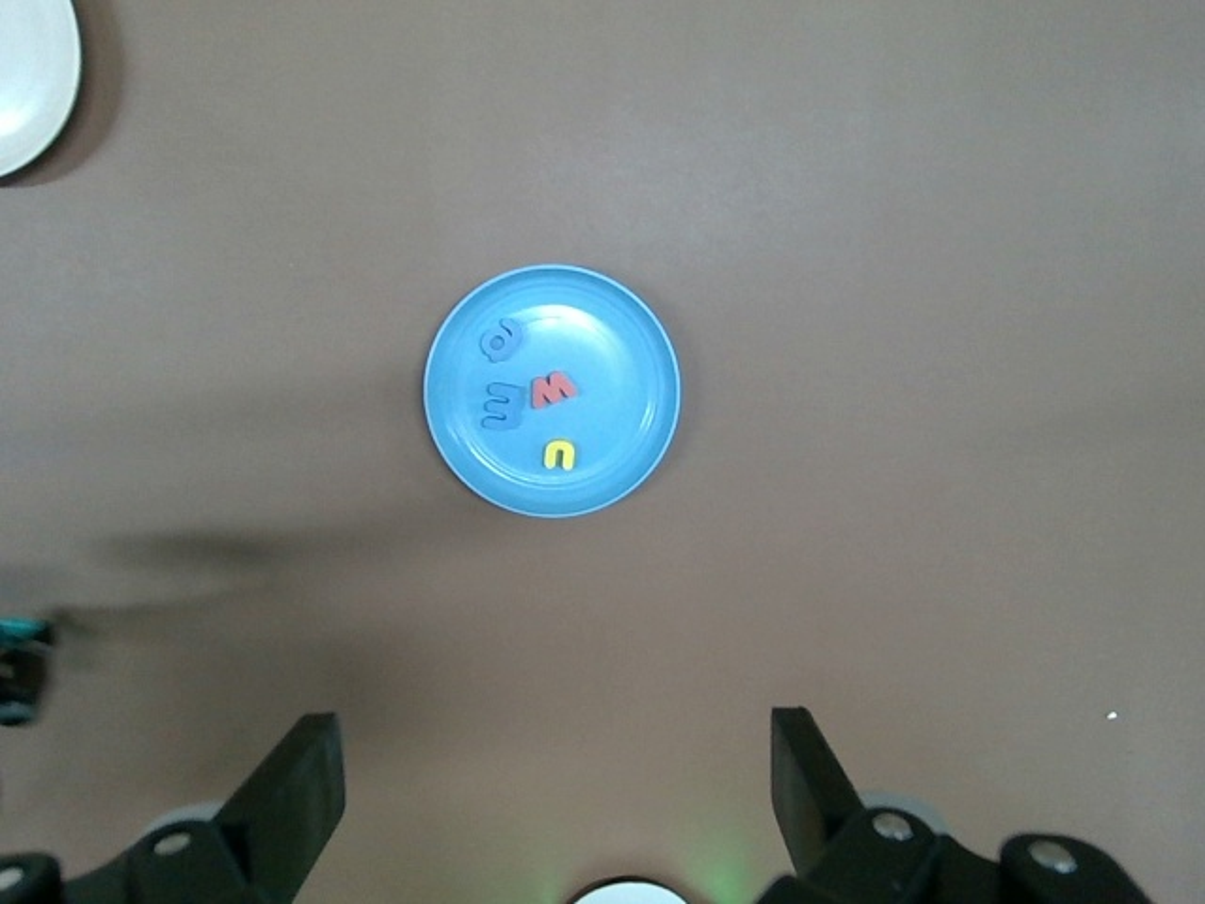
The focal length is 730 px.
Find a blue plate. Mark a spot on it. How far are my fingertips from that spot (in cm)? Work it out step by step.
Where the fingertips would meet: pixel (558, 720), depth: about 16.4 cm
Blue plate: pixel (614, 360), depth: about 57.8 cm
Ahead = object depth - fingertip depth = 57.8 - 16.4 = 41.4 cm
Right of the fingertips: about 1.7 cm
Down from the fingertips: about -13.4 cm
Straight-line distance = sqrt(ahead^2 + right^2 + down^2) = sqrt(41.4^2 + 1.7^2 + (-13.4)^2) = 43.5 cm
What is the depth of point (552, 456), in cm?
59.0
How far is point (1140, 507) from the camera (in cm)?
64.9
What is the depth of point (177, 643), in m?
0.613
